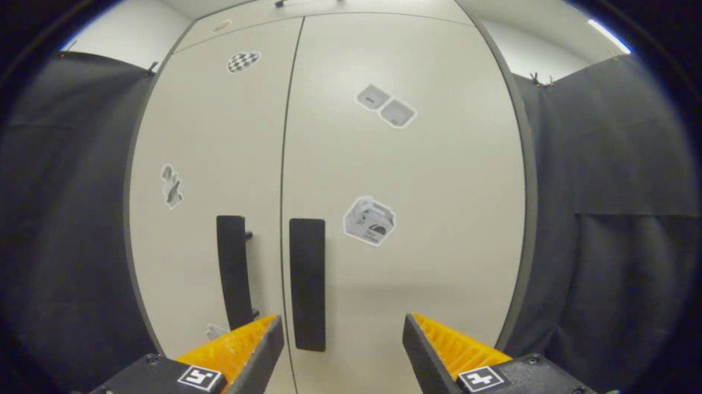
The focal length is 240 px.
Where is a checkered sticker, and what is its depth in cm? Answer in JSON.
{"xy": [241, 61], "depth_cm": 22.0}
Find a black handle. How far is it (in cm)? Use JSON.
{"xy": [308, 229], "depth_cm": 20.3}
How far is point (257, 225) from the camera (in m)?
0.233
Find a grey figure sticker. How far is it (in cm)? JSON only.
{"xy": [367, 219], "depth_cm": 22.2}
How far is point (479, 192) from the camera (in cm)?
20.7
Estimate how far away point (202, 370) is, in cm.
6.7
